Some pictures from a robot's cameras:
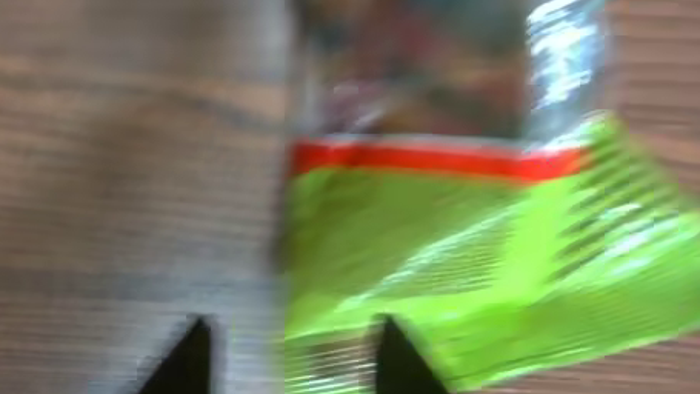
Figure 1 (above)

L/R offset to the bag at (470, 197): Right by 5 cm
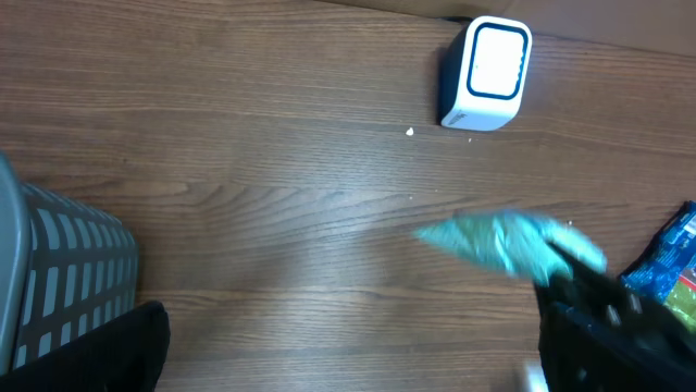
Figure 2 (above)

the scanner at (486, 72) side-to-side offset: Right by 17 cm
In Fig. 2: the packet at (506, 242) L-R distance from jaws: Right by 12 cm
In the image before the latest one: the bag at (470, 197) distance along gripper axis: 5 cm
